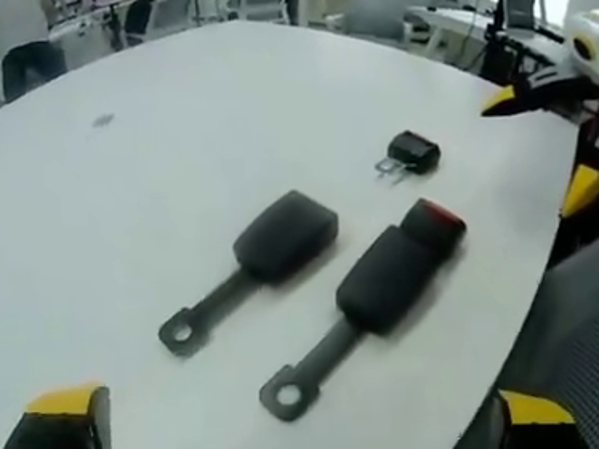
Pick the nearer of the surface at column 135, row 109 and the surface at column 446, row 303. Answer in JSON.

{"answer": "surface at column 446, row 303"}

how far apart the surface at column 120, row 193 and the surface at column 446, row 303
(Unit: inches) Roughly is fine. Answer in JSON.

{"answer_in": 12}

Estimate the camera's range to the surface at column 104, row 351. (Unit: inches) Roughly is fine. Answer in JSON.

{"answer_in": 7}

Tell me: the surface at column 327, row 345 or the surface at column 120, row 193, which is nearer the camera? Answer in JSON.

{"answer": "surface at column 327, row 345"}

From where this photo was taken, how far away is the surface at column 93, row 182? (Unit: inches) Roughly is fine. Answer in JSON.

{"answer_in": 12}

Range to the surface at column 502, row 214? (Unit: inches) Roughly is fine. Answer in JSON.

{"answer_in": 12}

